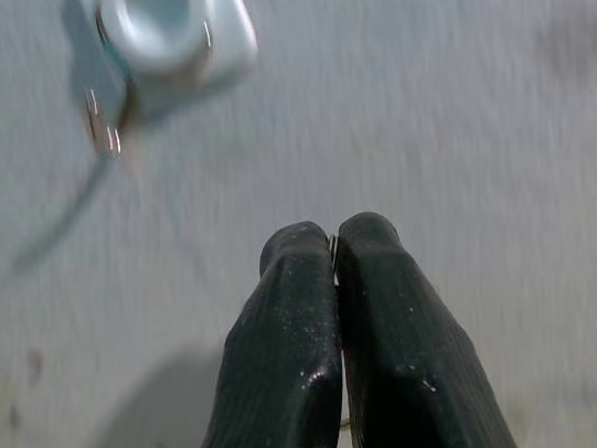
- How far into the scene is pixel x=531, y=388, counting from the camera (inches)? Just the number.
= 5.9
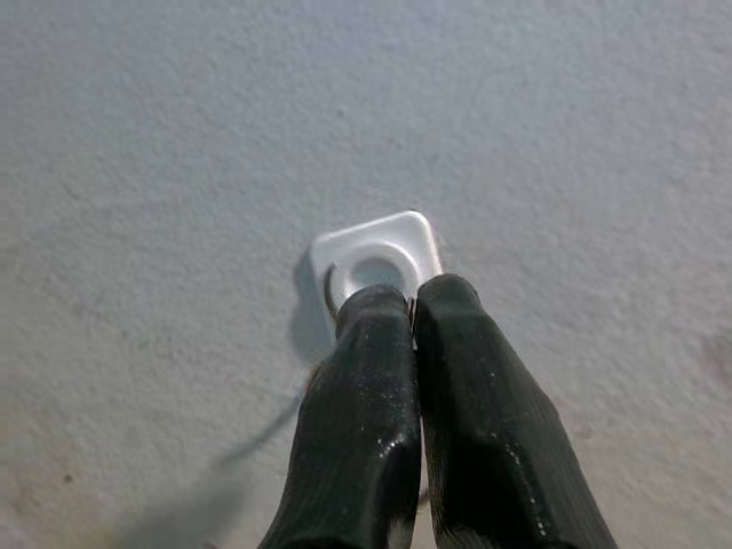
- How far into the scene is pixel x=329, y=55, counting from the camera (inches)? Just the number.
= 6.2
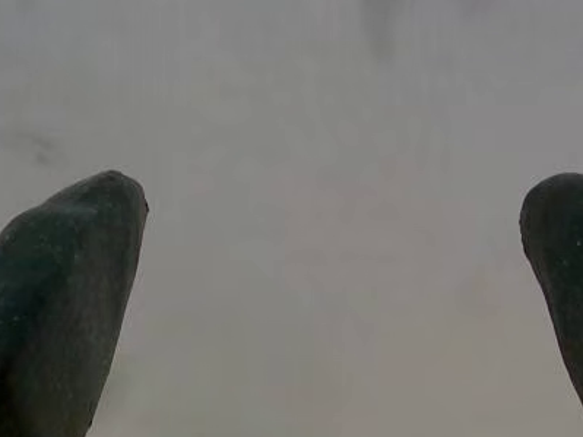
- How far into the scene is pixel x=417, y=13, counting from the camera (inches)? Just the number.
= 6.8
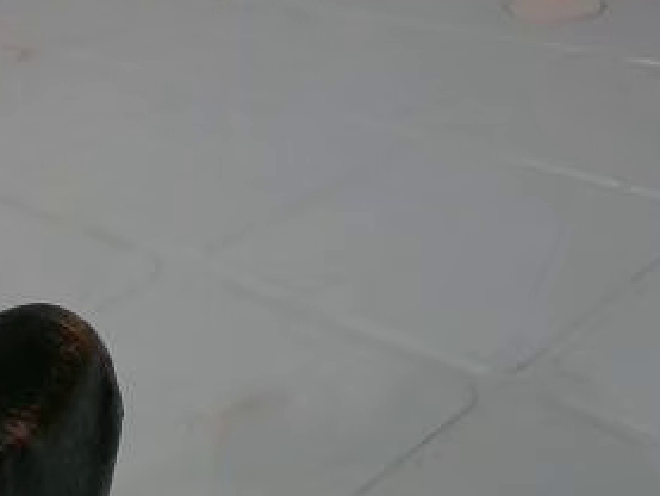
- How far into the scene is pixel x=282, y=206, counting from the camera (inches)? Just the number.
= 13.4
